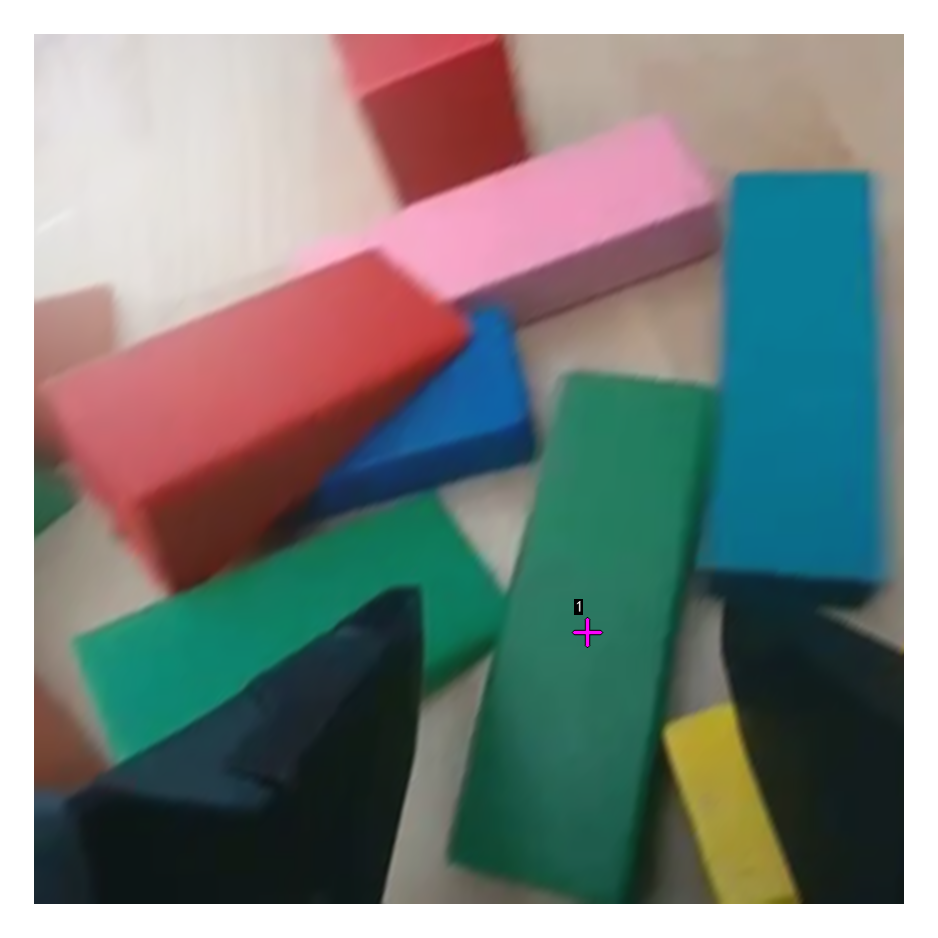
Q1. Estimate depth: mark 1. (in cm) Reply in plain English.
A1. That's 11.2 centimeters.

